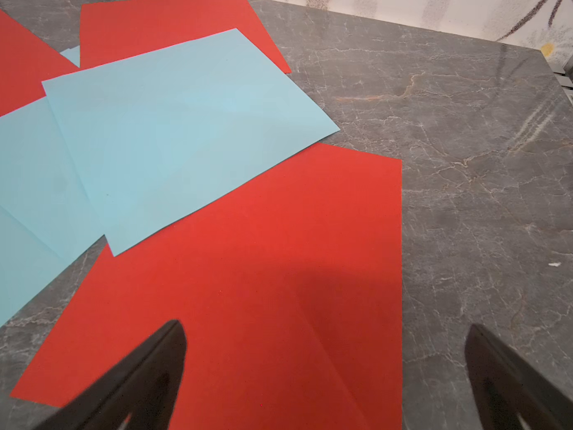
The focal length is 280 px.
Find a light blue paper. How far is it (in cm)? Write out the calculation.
Pixel: (176, 121)
Opposite edges: (76, 170), (271, 62)
Apparent span = √((271 - 76)² + (170 - 62)²) = 223 px
Actual span ≈ 20.3 cm
Depth = focal length × actual span / apparent span = 280 × 20.3 / 223 = 25.5 cm
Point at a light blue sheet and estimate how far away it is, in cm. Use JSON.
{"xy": [10, 155], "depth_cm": 21.5}
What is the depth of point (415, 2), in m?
0.370
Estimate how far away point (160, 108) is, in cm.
25.9
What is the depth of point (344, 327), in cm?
16.8
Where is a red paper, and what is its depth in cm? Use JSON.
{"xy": [303, 235], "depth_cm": 20.0}
